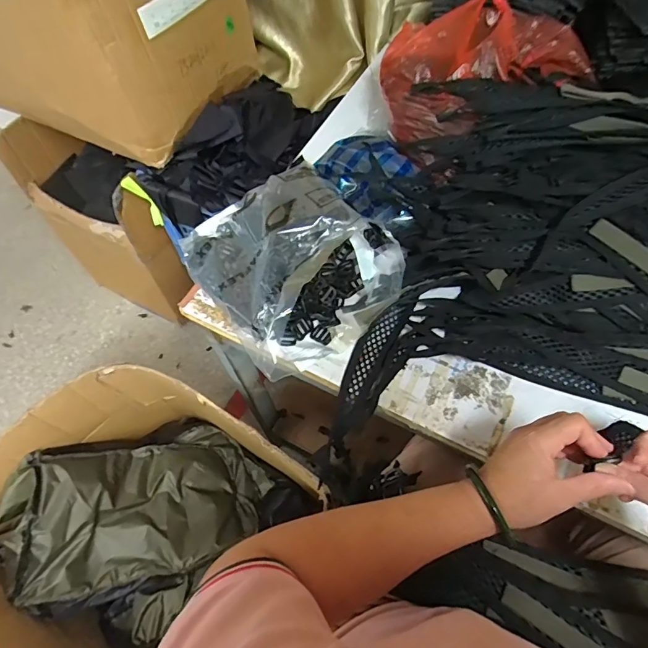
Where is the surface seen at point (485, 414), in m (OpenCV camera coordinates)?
(0.198, 0.111, 0.529)

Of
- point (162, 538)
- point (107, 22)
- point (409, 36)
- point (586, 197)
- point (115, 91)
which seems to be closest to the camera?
point (586, 197)

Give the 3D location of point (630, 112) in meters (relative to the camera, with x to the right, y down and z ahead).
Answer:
(0.382, -0.264, 0.539)

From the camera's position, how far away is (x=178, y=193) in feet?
2.92

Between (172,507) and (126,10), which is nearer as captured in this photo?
(126,10)

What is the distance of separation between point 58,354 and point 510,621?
1.43 metres

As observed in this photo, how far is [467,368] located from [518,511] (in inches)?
9.11

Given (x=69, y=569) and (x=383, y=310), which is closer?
(x=383, y=310)

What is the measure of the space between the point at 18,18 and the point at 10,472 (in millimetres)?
800

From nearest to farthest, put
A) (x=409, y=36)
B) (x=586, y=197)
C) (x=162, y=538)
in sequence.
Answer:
(x=586, y=197) < (x=409, y=36) < (x=162, y=538)

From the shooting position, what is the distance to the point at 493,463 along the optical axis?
0.38 meters

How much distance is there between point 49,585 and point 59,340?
0.85 metres

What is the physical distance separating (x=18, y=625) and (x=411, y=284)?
0.86 metres

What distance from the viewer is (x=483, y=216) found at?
566 millimetres

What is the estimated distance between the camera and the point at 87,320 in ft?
4.75

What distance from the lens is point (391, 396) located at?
546 mm

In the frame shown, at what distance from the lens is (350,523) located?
0.35 meters

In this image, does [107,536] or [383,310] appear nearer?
[383,310]

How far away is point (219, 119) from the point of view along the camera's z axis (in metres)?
0.86

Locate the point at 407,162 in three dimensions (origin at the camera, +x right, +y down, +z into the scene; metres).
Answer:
(0.126, -0.244, 0.654)

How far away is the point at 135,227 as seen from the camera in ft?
3.39

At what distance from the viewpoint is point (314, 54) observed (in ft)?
3.42

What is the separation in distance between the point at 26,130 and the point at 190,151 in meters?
0.52
